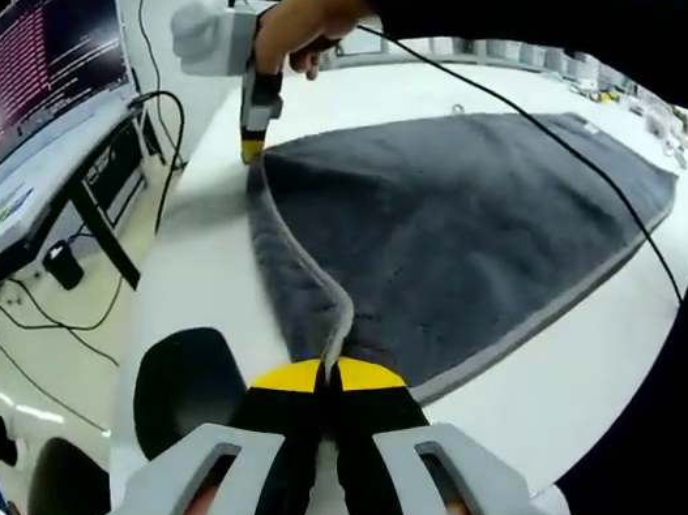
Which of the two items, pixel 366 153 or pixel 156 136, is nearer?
pixel 366 153

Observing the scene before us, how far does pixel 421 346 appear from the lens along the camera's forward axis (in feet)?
0.431

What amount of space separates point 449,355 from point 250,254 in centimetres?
14.6

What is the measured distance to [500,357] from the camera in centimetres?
12.1

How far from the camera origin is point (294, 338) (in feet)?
0.451

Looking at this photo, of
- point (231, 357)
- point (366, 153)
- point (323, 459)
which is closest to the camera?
point (323, 459)

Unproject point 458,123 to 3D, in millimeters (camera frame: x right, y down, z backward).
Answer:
(175, -195, -352)

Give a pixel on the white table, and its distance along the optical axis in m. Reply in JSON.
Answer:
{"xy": [208, 265], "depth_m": 0.187}

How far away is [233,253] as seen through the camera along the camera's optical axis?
7.63 inches

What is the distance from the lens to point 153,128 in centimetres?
189.4

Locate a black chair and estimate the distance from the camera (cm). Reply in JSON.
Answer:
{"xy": [182, 382], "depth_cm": 10.6}

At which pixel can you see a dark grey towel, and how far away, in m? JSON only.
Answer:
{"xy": [462, 213], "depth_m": 0.202}

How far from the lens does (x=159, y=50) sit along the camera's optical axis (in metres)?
1.467

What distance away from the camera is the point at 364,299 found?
0.155 m

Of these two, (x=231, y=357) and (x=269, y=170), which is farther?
(x=269, y=170)

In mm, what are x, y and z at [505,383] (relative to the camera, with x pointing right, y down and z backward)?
(81, 64, -110)

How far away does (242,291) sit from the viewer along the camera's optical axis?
168mm

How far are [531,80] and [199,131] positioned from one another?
2611 millimetres

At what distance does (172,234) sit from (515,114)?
1.872 ft

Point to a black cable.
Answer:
[552, 134]

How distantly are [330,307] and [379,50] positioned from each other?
102.50 inches

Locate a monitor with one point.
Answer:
(31, 56)
